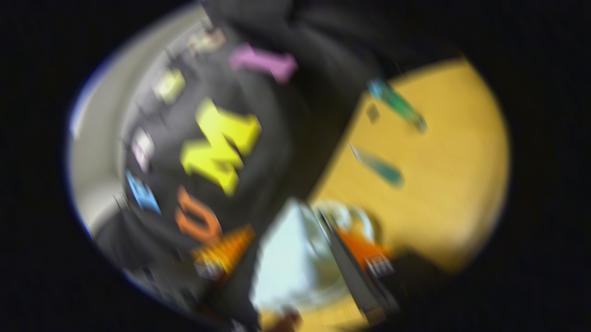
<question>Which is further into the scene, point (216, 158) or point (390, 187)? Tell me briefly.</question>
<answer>My answer is point (216, 158).</answer>
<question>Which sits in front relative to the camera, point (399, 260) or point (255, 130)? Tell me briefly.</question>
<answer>Point (399, 260) is nearer.</answer>
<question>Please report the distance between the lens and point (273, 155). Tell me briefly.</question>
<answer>It's roughly 55.3 centimeters from the lens.</answer>
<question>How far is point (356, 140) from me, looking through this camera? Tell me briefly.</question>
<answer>Approximately 48.5 centimeters.</answer>
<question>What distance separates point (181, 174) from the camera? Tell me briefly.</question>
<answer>I'd estimate 54.3 centimeters.</answer>
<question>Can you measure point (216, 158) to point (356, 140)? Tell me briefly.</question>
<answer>54.8 centimeters or so.</answer>
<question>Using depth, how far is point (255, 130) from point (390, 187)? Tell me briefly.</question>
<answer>~49.3 centimeters</answer>
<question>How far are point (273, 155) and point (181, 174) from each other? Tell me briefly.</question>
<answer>I get 46.1 centimeters.</answer>
